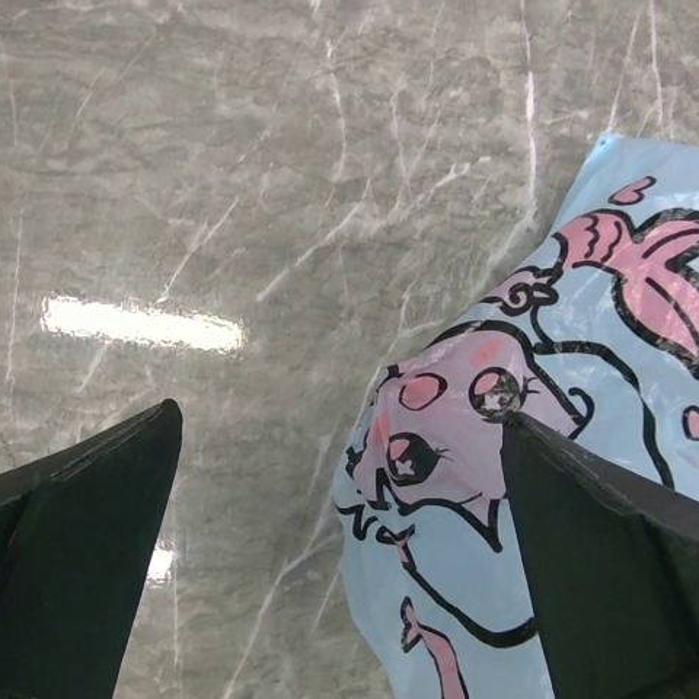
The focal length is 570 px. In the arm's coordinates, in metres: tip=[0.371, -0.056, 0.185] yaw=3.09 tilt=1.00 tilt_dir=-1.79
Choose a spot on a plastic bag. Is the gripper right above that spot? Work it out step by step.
Plastic bag: pixel (660, 334)
Spot straight below the gripper: (275, 415)
Offset right in the image ≈ 0.140 m
Offset up in the image ≈ 0.035 m
Image right, in the arm's axes = (cos(yaw), sin(yaw)) = (cos(3.09), sin(3.09)) = (-0.999, 0.052)
Image up, in the arm's axes = (-sin(yaw), cos(yaw)) = (-0.052, -0.999)
Move = offset right × image right + offset up × image up = 0.140 × (-0.999, 0.052) + 0.035 × (-0.052, -0.999) = (-0.142, -0.028) m
Target = tip + move = (0.371, -0.056) + (-0.142, -0.028) = (0.229, -0.084) m
Length of the move = √((-0.142)² + (-0.028)²) = 0.145 m
Lined up (within 0.02 m)? 0.145 ≥ 0.02, so no
